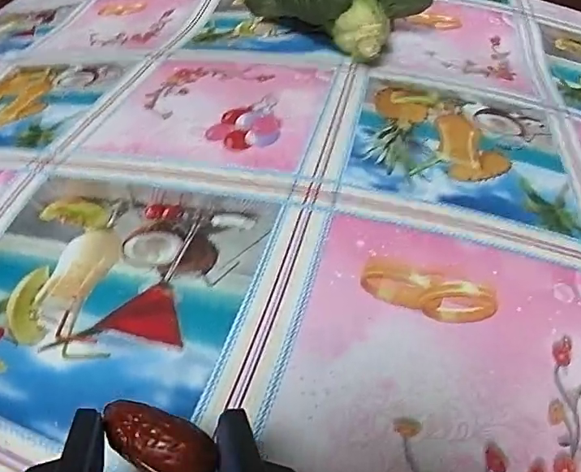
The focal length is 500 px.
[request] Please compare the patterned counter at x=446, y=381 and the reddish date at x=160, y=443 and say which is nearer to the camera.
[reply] reddish date
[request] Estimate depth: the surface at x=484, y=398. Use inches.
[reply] 5.7
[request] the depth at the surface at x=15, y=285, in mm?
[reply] 175
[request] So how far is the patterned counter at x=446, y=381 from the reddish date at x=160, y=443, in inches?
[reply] 3.6
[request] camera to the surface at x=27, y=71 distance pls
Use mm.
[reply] 340
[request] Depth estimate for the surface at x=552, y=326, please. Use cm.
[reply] 16.4
